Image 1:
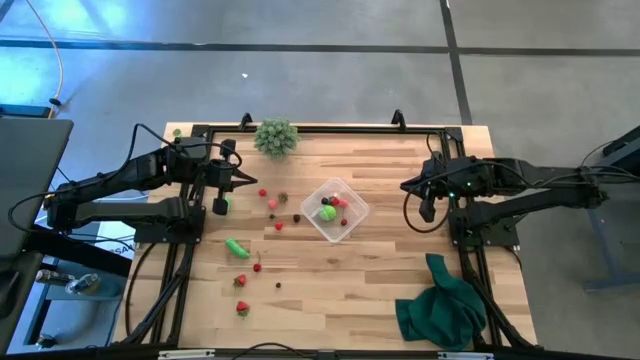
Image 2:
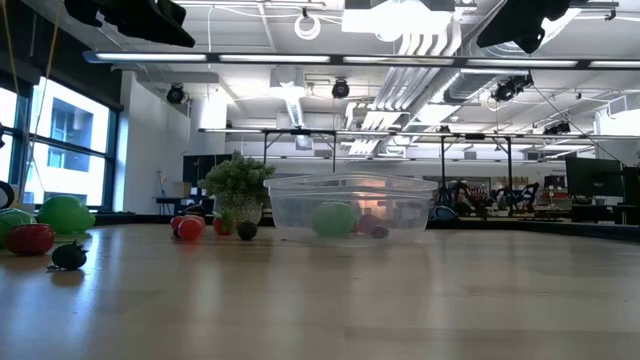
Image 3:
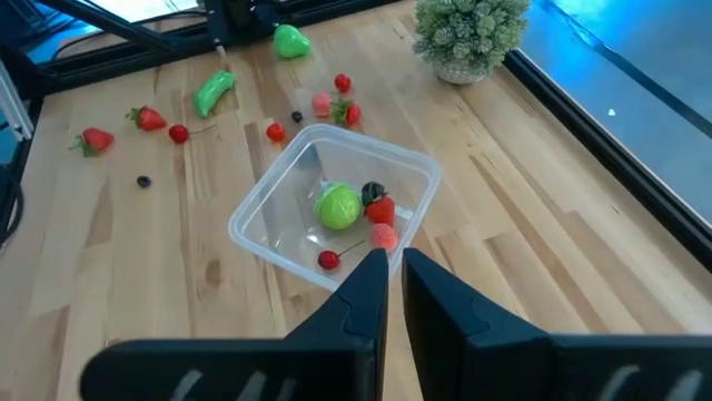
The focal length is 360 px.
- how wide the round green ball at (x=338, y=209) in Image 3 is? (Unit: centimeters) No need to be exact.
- Just about 5 cm.
